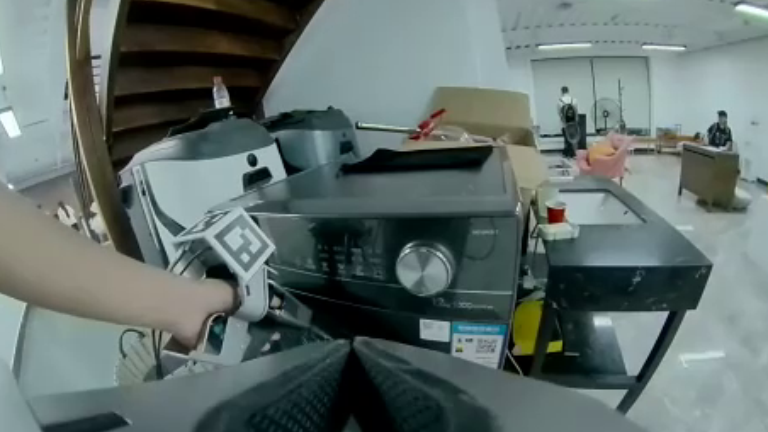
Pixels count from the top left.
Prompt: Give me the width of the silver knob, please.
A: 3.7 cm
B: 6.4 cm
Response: B

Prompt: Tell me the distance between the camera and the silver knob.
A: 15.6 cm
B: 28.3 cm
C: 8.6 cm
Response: B

